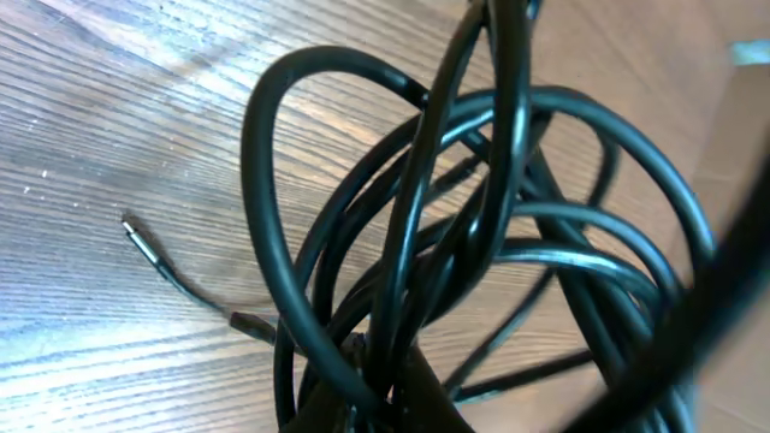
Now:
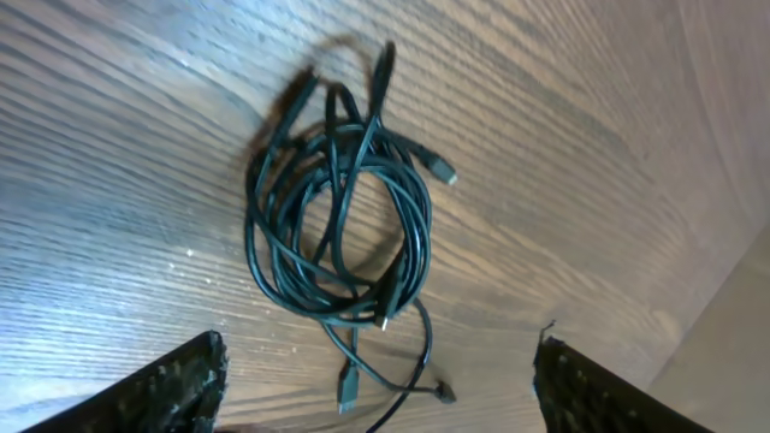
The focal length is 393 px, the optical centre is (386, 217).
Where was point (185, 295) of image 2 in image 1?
[53, 221]
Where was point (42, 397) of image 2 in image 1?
out of view
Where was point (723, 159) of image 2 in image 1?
[631, 66]
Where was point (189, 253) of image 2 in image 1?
[44, 174]
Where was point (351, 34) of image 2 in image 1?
out of view
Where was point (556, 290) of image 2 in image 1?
hidden
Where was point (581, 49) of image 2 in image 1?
out of view
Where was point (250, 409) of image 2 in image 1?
[166, 351]
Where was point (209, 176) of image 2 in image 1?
[45, 91]
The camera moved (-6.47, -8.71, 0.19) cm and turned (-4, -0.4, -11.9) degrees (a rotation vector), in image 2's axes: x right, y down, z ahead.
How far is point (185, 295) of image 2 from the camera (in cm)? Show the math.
In image 1: (53, 221)
Lens distortion: small
With the camera's turn undone = (53, 221) rotated by (4, 0.4, 11.9) degrees = (64, 125)
Parallax in y = 125 - 295 = -170 px
Pixels from centre = 125 - 217 = -92 px
Depth = (focal length * move down - pixels from centre * move ahead) / parallax = (393 * (-8.71) - (-92) * 0.19) / (-170) = (-3423.03 - (-17.48)) / (-170) = -3405.55 / (-170) = 20.0 cm
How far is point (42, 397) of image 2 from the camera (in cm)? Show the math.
In image 1: out of view, so can't triangulate
Depth ~ 18.3 cm
